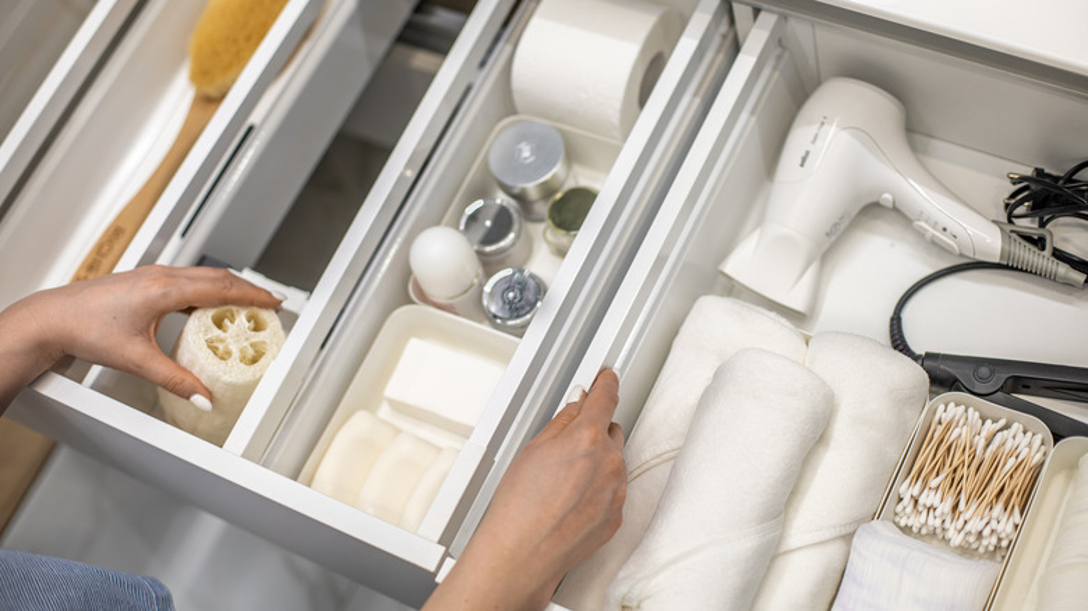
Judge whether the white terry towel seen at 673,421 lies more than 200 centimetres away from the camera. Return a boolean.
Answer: false
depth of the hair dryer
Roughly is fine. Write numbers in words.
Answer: ninety-three centimetres
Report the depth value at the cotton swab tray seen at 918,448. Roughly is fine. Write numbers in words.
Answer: eighty-four centimetres
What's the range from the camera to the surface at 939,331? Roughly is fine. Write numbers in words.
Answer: ninety-four centimetres
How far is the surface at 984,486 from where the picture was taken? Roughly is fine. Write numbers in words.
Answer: eighty-two centimetres
